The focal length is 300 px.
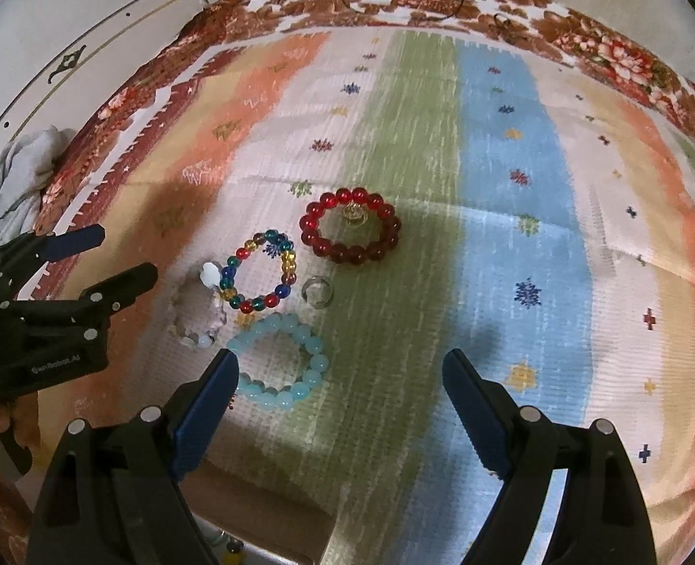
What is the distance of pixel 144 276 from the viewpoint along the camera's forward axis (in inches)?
5.58

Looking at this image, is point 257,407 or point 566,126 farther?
point 566,126

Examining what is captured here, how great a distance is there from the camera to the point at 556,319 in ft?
0.558

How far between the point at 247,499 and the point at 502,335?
197mm

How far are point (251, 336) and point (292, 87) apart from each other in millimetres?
320

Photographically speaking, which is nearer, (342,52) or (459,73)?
(459,73)

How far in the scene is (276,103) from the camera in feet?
1.007

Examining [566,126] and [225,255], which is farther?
[566,126]

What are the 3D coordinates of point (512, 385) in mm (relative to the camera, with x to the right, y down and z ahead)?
(105, 66, 159)

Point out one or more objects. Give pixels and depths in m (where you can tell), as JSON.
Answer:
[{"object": "white bracelet", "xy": [196, 309]}, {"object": "pale blue bracelet", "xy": [278, 362]}, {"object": "red bracelet", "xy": [349, 225]}, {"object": "many-colored bracelet", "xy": [259, 279]}, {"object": "striped cloth", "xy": [510, 207], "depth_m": 0.211}, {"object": "small clear ring", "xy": [319, 293]}]

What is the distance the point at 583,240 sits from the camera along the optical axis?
0.622 feet

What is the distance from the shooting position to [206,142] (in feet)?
0.963

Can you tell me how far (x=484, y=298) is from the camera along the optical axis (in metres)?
0.185

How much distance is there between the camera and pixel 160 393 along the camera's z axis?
0.578 ft

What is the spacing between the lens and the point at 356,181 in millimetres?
238

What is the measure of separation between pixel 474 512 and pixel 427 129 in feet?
1.055

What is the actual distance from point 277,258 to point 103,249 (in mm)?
227

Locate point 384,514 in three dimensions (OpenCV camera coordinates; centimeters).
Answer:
(2.3, 13.9, 13.5)
